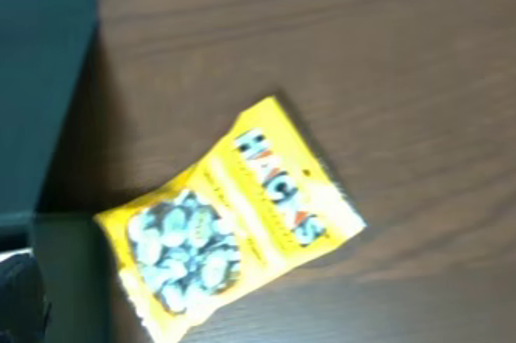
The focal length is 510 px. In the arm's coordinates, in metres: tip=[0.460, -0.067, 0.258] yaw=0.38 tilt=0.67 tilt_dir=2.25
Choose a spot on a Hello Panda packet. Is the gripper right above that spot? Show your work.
Hello Panda packet: at (252, 214)
Going straight down, the gripper lands at: (372, 234)
Error right in the image: about -0.080 m
Error up in the image: about 0.014 m
Image right, in the arm's axes = (cos(yaw), sin(yaw)) = (cos(0.38), sin(0.38)) = (0.929, 0.371)
Image up, in the arm's axes = (-sin(yaw), cos(yaw)) = (-0.371, 0.929)
Move = error right * image right + error up * image up = -0.080 * (0.929, 0.371) + 0.014 * (-0.371, 0.929) = (-0.080, -0.017) m
Target = tip + move = (0.460, -0.067) + (-0.080, -0.017) = (0.380, -0.084) m
Distance to move = sqrt((-0.080)^2 + (-0.017)^2) = 0.082 m
Lined up (within 0.02 m)? 0.082 >= 0.02, so no
